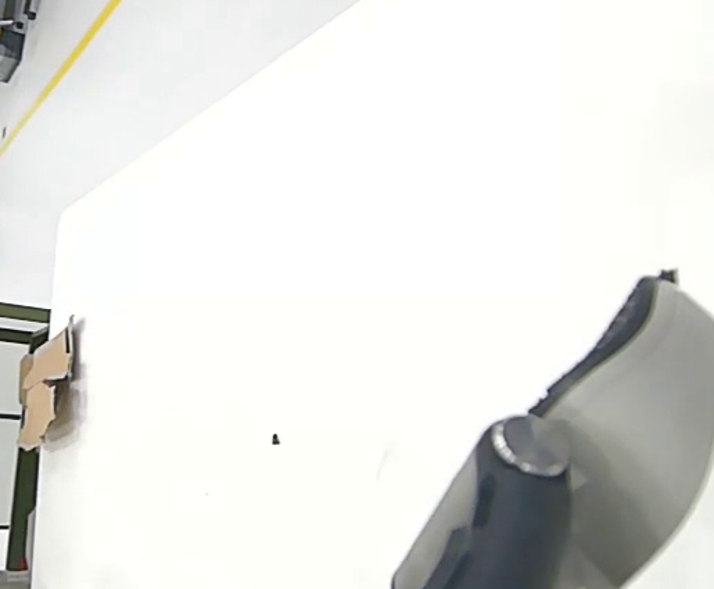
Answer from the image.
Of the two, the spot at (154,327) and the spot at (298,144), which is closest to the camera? spot at (298,144)
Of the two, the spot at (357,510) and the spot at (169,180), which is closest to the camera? spot at (357,510)
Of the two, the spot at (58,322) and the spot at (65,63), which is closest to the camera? spot at (58,322)
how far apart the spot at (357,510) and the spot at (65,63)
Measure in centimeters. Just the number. 344.8
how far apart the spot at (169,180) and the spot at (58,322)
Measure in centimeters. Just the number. 35.5
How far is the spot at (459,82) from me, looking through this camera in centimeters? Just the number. 37.0
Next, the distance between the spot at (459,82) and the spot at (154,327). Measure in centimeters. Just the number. 39.6
